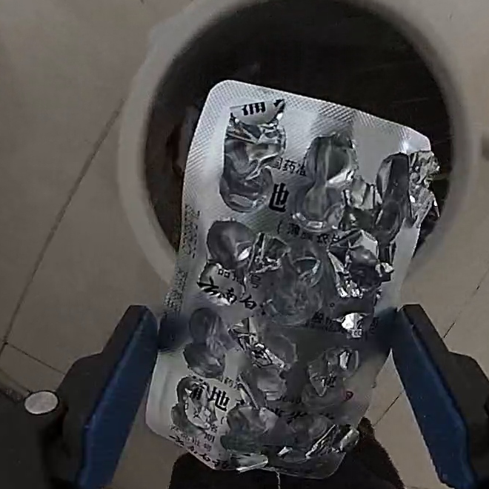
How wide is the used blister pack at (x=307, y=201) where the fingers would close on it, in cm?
Approximately 5.3cm.
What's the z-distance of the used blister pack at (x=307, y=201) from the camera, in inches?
Roughly 4.2in.
